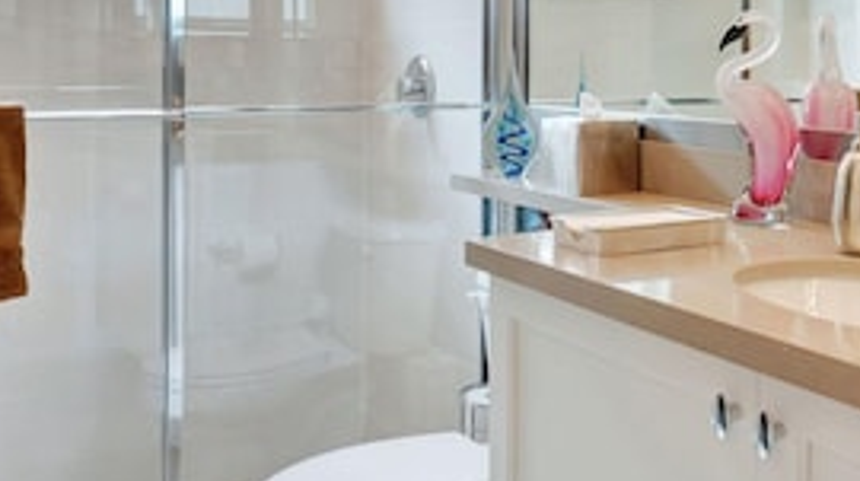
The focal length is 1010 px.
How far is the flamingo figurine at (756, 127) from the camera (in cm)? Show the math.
Edge pixels: (745, 12), (772, 222)
True size ≈ 33.2 cm
Size in the image = √((772 − 745)² + (222 − 12)²) = 212 px
Distance from the camera = focal length × true size / size in the image = 1010 × 33.2 / 212 = 158.2 cm
